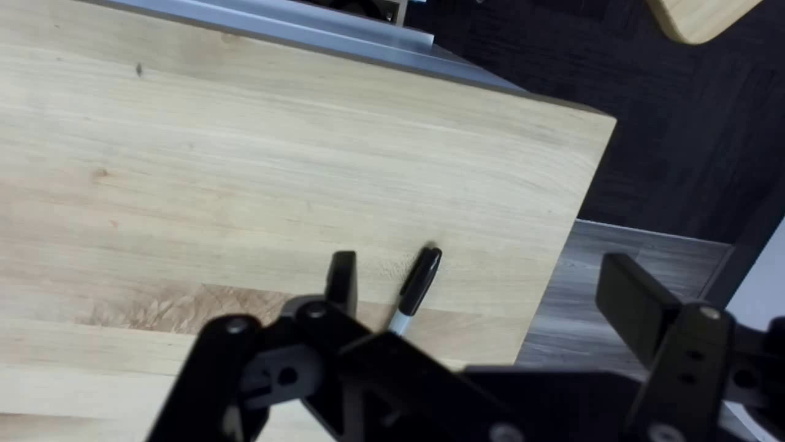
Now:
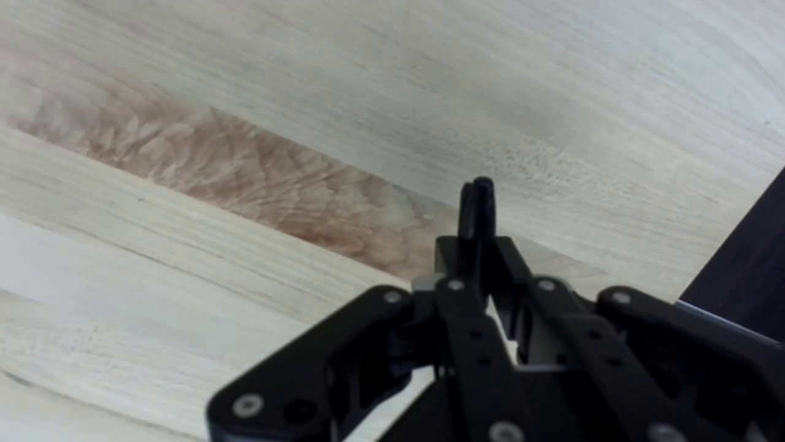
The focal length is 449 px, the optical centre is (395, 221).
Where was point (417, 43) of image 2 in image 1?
[319, 220]
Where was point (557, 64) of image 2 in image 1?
[409, 211]
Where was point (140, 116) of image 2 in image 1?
[158, 299]
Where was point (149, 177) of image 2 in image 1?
[172, 330]
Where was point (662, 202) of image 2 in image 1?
[502, 268]
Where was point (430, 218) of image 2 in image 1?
[359, 311]
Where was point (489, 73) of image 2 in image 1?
[369, 225]
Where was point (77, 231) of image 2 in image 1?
[133, 372]
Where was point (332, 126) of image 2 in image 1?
[280, 276]
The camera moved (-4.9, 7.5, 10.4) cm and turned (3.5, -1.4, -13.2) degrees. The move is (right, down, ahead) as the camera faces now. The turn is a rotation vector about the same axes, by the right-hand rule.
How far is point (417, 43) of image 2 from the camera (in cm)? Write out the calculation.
Same point in image 1: (319, 220)
Lens distortion: small
Without the rotation = (319, 220) rotated by (-3.5, 1.4, 13.2) degrees = (329, 231)
Disparity in y = 231 - 43 = 188 px
Pixels from centre = 231 - 221 = 10 px
Depth = (focal length * move down - pixels from centre * move ahead) / disparity = (449 * 7.5 - 10 * 10.4) / 188 = (3367.5 - 104) / 188 = 3263.5 / 188 = 17.4 cm
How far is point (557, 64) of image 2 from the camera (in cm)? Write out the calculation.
Same point in image 1: (409, 211)
Lens distortion: small
Without the rotation = (409, 211) rotated by (-3.5, 1.4, 13.2) degrees = (419, 243)
Disparity in y = 243 - 64 = 179 px
Pixels from centre = 243 - 221 = 22 px
Depth = (focal length * move down - pixels from centre * move ahead) / disparity = (449 * 7.5 - 22 * 10.4) / 179 = (3367.5 - 228.8) / 179 = 3138.7 / 179 = 17.5 cm
